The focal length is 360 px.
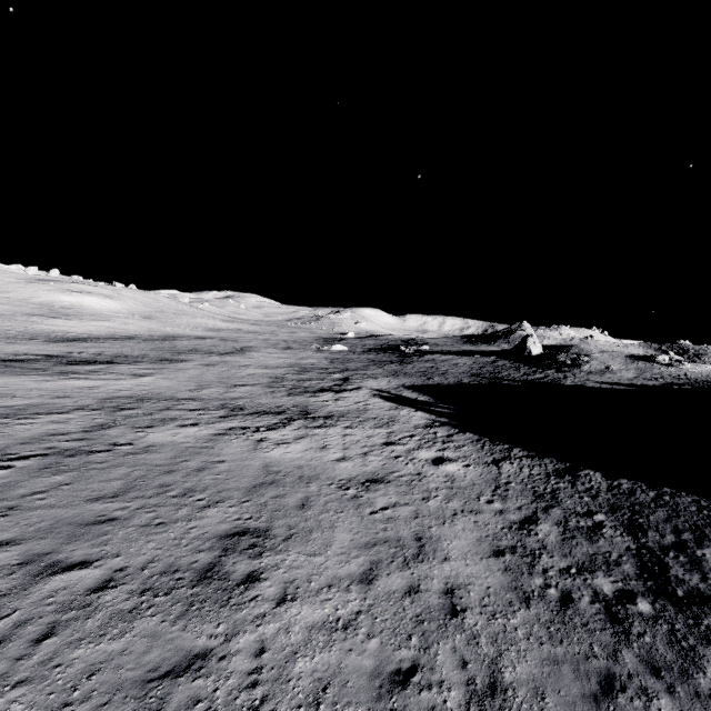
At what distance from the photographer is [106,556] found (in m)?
9.12

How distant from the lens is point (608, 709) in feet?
21.7

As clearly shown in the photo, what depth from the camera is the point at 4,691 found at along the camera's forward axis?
19.2 ft

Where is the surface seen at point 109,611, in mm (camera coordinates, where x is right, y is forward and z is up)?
(-5224, 7547, -5436)

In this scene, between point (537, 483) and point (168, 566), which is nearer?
point (168, 566)

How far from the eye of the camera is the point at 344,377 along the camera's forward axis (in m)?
40.8

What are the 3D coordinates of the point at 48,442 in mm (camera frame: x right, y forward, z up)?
(-13163, 15234, -3737)

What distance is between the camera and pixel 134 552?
9.35 metres

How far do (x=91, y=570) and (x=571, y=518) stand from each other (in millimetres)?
15282

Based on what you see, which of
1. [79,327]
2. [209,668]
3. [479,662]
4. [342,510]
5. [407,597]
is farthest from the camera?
[79,327]

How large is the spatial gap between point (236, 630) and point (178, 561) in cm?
277

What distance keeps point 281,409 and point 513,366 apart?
37.1 meters

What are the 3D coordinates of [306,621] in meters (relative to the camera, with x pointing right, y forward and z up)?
(-1.09, 7.87, -5.89)

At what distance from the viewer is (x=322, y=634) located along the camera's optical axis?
759 centimetres

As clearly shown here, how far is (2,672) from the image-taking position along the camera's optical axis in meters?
6.14

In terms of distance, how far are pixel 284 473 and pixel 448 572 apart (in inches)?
297

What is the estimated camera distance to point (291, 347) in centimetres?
6956

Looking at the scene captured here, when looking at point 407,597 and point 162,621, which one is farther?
point 407,597

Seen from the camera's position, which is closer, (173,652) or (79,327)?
(173,652)

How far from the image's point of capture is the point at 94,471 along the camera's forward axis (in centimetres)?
1327

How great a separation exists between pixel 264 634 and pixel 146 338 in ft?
192

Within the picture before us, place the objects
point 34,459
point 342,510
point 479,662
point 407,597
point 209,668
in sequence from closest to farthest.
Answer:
point 209,668 < point 479,662 < point 407,597 < point 342,510 < point 34,459

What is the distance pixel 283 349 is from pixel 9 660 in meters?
58.2
